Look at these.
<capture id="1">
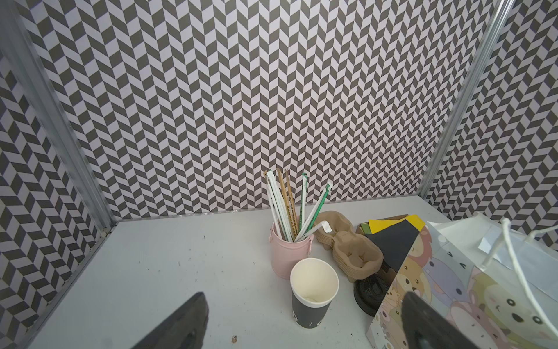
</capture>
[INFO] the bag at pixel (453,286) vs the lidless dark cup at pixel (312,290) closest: The bag
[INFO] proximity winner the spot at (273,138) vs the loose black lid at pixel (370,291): The loose black lid at pixel (370,291)
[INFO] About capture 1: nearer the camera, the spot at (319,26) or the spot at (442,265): The spot at (442,265)
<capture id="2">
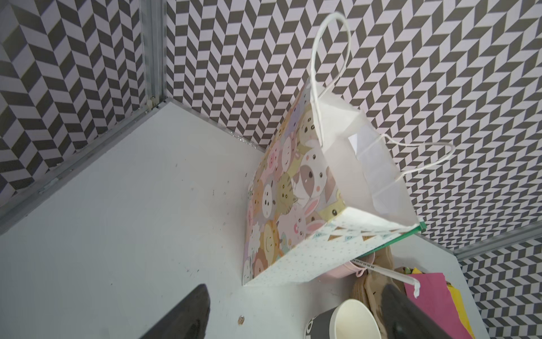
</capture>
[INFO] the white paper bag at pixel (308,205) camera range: 0.196m
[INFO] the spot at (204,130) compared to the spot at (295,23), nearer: The spot at (295,23)
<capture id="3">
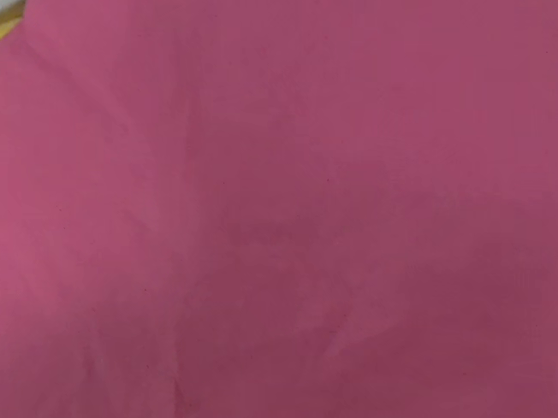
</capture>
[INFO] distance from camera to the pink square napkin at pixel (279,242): 0.115m
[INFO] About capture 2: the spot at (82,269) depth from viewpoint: 0.257m
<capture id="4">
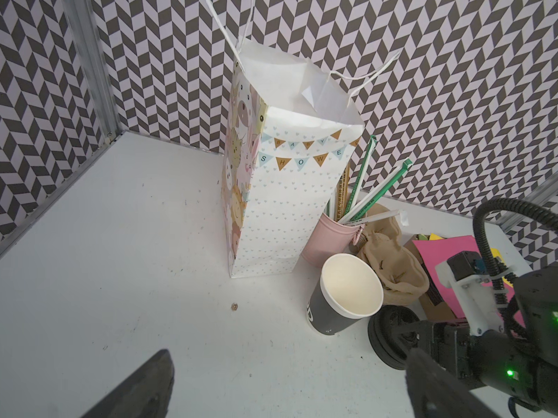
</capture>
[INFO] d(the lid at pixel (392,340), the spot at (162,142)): 0.636m
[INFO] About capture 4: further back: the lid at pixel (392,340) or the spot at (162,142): The spot at (162,142)
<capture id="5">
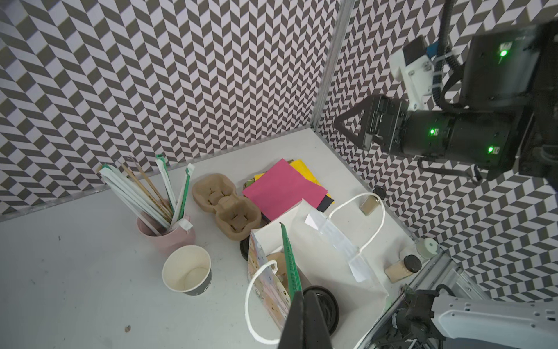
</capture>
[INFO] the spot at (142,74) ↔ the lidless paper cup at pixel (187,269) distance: 0.450m
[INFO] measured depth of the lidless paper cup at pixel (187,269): 0.455m
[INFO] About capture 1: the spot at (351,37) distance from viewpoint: 0.552m
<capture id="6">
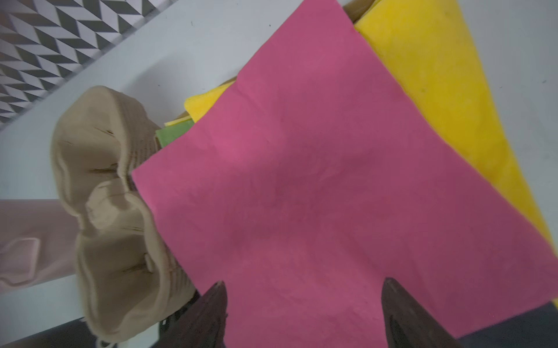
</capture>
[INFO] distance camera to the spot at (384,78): 0.119m
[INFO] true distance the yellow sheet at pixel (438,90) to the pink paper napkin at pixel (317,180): 0.086m
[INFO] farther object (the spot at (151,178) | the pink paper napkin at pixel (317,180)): The spot at (151,178)
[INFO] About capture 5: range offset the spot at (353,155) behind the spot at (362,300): 0.537m
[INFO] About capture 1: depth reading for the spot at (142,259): 0.479m
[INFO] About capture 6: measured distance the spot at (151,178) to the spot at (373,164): 0.170m
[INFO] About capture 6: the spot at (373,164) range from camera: 0.122m
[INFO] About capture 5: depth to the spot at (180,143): 0.639m
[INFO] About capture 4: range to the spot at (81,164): 0.551m
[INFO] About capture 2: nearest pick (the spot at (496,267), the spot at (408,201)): The spot at (408,201)
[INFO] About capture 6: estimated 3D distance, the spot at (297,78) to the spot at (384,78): 0.054m
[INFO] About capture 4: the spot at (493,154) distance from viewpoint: 0.634m
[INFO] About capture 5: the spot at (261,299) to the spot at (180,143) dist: 0.520m
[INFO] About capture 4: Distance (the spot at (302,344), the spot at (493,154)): 0.705m
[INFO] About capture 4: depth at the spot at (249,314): 0.354m
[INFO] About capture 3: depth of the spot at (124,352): 0.118m
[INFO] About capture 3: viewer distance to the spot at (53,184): 0.123m
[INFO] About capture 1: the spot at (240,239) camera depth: 0.563m
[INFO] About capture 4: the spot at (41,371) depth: 0.257m
